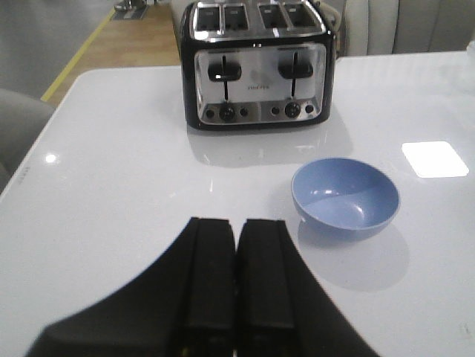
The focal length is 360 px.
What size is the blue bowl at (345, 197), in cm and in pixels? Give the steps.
Real span: about 13.1 cm
Edges: (293, 198), (398, 198)
Apparent span = 398 - 293 = 105 px
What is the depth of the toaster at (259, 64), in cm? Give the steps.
Real span: about 25.3 cm
Edges: (182, 64), (334, 64)
Apparent span = 334 - 182 = 152 px
Distance = focal length * real span / apparent span = 360 * 25.3 / 152 = 59.9 cm
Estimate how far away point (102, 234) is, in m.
0.501
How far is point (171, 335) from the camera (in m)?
0.063
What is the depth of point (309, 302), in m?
0.078
